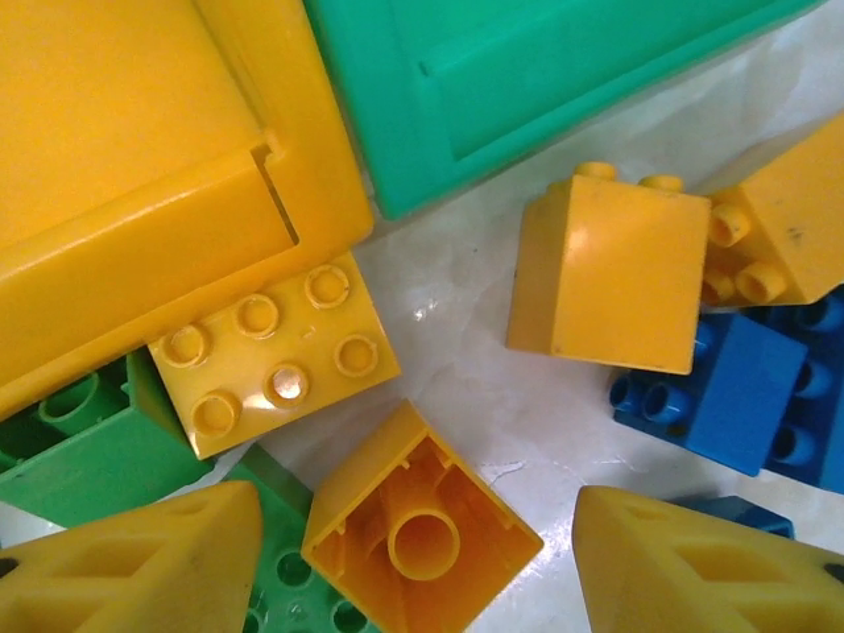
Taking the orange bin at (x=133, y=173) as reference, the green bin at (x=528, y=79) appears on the right side in the photo.
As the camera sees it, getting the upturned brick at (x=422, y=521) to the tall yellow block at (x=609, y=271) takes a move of 3.9 cm right, 5.0 cm up and 0.6 cm forward.
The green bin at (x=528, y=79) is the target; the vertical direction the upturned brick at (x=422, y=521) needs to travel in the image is up.
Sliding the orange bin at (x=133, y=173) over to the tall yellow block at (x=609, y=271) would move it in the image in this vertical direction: down.
